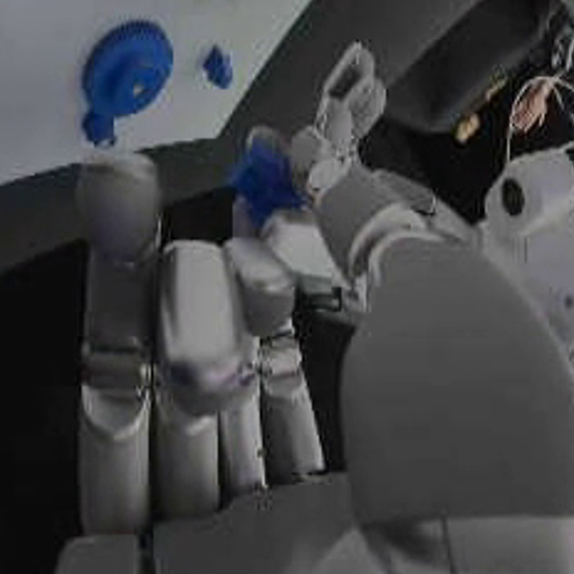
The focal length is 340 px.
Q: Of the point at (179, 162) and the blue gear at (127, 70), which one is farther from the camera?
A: point at (179, 162)
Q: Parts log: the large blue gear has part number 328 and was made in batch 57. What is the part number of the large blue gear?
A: The large blue gear's part number is 328.
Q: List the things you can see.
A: Robotic hand, large blue gear, smaller blue parts, white surface, some thin wires
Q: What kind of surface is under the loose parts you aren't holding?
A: A flat white surface
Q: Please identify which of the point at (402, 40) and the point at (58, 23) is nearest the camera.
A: point at (58, 23)
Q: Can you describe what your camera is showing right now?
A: A grey robotic hand is holding a small blue part between its fingers, with more blue parts, including a large gear, lying on a white surface beyond it.
